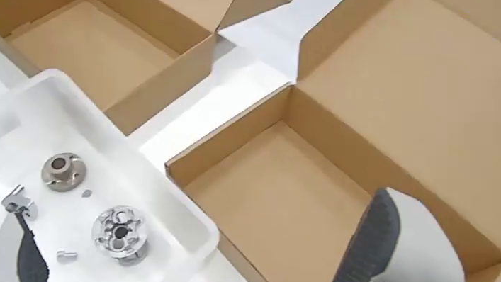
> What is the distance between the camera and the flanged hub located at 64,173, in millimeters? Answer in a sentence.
The depth of the flanged hub located at 64,173 is 422 millimeters.
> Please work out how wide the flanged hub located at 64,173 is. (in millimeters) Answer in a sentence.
To grasp the flanged hub located at 64,173, the gripper must open about 51 millimeters.
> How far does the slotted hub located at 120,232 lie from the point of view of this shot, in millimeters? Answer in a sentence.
The camera sees the slotted hub located at 120,232 at a depth of 363 millimeters.
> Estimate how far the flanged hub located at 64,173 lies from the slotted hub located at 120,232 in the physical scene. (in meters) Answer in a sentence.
Between the slotted hub located at 120,232 and the flanged hub located at 64,173, the distance is 0.121 meters.
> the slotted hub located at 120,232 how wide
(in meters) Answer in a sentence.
Width-wise, the slotted hub located at 120,232 comes in at 0.054 meters.
